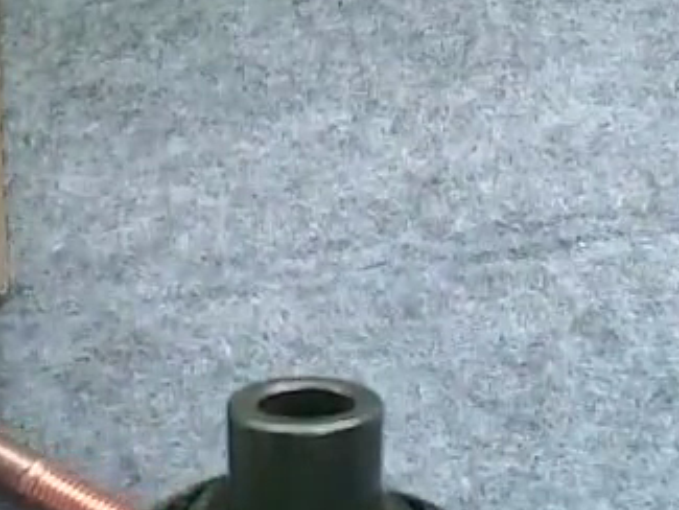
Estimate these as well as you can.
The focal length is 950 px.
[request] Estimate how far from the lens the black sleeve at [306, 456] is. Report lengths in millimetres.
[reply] 107
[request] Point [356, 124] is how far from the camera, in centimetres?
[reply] 24
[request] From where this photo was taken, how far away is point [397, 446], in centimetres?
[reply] 21
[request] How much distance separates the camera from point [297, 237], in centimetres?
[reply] 23
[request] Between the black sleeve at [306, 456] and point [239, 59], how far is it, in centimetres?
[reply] 17
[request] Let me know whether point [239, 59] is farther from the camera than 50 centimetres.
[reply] nope
